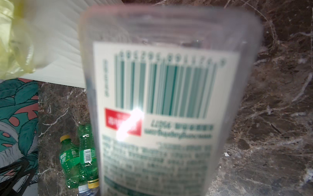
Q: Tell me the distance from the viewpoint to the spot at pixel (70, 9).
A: 184mm.
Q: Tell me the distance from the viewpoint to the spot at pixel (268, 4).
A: 242mm.
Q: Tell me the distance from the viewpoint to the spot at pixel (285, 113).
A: 209mm.
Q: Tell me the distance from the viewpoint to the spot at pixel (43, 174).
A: 519mm.
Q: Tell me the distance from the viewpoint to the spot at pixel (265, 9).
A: 243mm.
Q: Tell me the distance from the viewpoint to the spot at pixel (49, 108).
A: 561mm.
